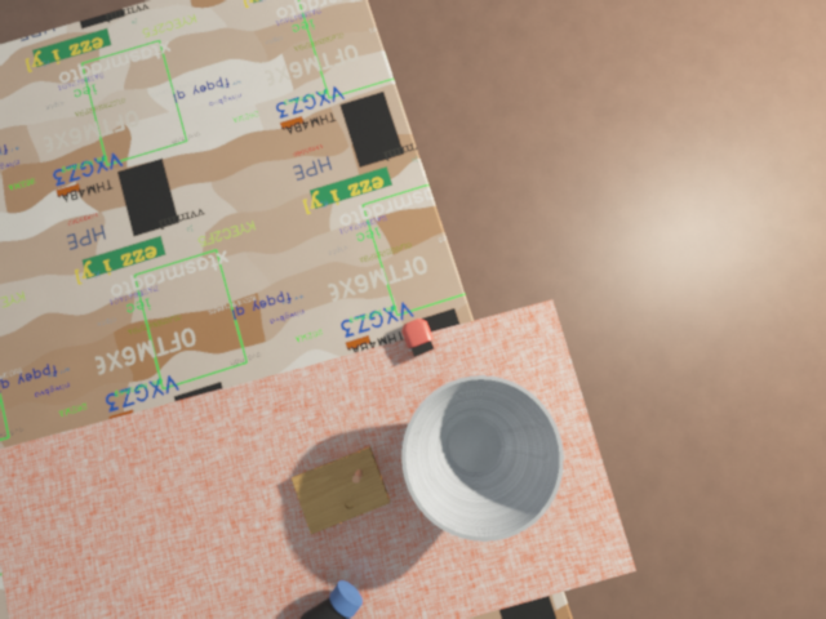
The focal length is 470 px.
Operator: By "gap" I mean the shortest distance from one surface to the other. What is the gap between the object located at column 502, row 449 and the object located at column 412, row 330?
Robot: Approximately 5.6 centimeters.
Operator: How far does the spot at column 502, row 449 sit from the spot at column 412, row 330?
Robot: Approximately 15.2 centimeters.
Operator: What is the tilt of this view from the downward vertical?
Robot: Approximately 7 deg.
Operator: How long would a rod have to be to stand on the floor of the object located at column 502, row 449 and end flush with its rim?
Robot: Approximately 5.9 centimeters.
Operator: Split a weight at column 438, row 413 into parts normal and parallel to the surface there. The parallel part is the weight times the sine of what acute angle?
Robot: Approximately 54 deg.
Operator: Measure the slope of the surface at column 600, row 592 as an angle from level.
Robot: Approximately 0 deg.
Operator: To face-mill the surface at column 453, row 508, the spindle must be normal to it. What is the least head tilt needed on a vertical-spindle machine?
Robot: Approximately 55 deg.
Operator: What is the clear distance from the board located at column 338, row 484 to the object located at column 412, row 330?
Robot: Approximately 10.3 centimeters.
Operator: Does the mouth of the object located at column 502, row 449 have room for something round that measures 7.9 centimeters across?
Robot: Yep.
